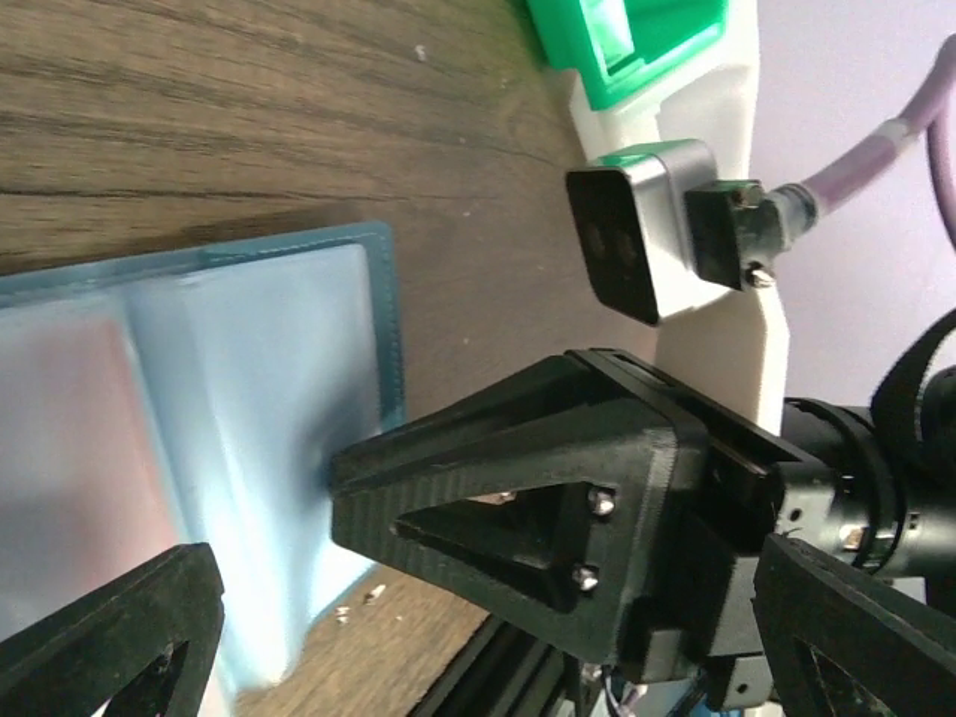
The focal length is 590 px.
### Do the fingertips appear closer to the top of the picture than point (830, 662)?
yes

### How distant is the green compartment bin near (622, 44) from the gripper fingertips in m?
~0.246 meters

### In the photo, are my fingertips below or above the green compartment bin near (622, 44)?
below

